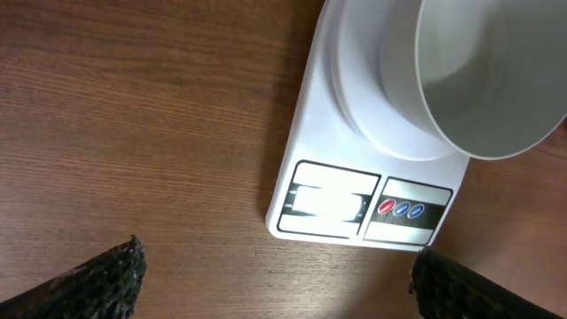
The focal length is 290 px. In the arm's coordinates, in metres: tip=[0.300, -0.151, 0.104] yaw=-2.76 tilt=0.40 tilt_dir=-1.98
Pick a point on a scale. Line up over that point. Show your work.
Scale: pixel (370, 175)
Spot straight below the gripper: (235, 178)
Error right in the picture ≈ 0.095 m
Error up in the picture ≈ 0.002 m
Picture right, in the arm's axes = (cos(yaw), sin(yaw)) = (cos(-2.76), sin(-2.76)) = (-0.928, -0.372)
Picture up, in the arm's axes = (-sin(yaw), cos(yaw)) = (0.372, -0.928)
Move = error right × picture right + error up × picture up = 0.095 × (-0.928, -0.372) + 0.002 × (0.372, -0.928) = (-0.087, -0.037) m
Goal = tip + move = (0.300, -0.151) + (-0.087, -0.037) = (0.213, -0.188) m
Distance to move = √((-0.087)² + (-0.037)²) = 0.095 m
Lined up before moving (within 0.02 m)? 0.095 ≥ 0.02, so no
